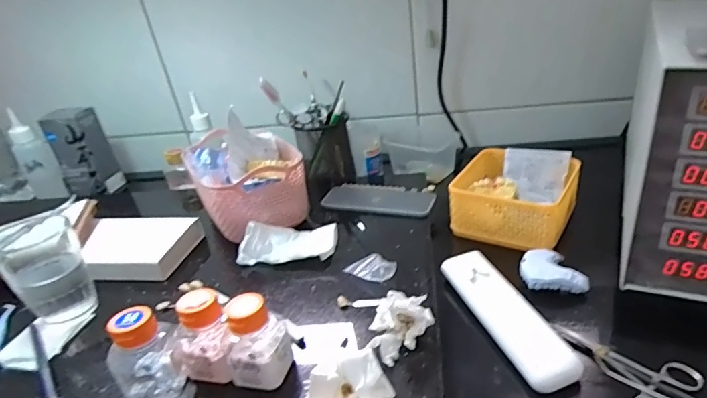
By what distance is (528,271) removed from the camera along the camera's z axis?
0.456 meters

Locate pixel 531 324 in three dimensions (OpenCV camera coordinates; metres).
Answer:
(0.158, 0.111, 0.390)

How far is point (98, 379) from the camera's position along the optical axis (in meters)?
0.418

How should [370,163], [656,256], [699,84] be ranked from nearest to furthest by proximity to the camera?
[699,84] < [656,256] < [370,163]

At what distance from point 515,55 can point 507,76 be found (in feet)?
0.111

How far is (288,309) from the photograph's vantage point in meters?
0.461

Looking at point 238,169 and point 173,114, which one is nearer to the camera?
point 238,169

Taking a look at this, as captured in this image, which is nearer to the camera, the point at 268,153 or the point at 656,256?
the point at 656,256

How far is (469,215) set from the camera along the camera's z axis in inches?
21.42

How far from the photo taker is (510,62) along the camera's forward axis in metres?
0.752

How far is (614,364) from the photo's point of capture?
13.87 inches

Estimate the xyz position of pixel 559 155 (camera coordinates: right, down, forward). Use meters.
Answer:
(0.260, -0.054, 0.564)

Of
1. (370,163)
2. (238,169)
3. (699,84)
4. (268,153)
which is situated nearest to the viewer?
(699,84)

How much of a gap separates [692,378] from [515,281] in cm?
17.2

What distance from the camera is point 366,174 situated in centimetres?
72.8

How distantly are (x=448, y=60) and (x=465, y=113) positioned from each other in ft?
0.309

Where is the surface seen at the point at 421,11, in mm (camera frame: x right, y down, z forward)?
(106, -278, 710)

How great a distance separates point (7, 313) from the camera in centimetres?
52.1

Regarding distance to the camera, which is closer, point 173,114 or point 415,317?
point 415,317

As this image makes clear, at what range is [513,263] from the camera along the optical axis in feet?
1.598

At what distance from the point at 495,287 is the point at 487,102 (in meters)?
0.425

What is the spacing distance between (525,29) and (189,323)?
0.647 meters

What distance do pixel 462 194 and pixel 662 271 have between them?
228 millimetres
